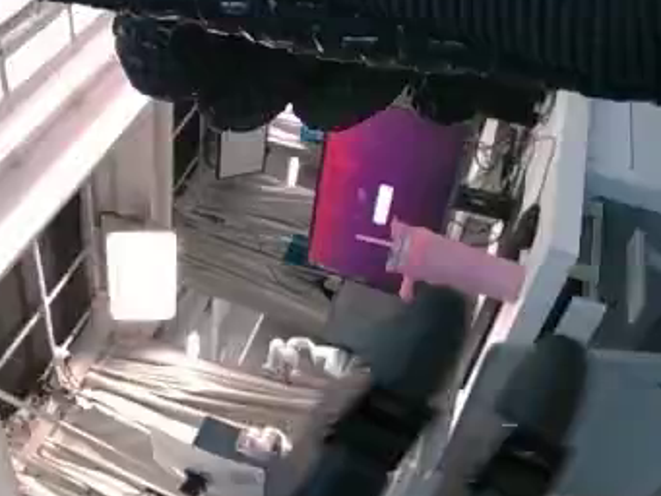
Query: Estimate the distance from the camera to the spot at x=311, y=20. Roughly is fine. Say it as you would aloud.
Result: Seventy-one millimetres.
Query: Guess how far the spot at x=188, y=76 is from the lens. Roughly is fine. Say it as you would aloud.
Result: One hundred three millimetres.
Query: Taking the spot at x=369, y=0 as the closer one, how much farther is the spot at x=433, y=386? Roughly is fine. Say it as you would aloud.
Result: One hundred forty-two millimetres.
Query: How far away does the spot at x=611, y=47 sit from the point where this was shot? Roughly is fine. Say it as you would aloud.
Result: Sixty-three millimetres.
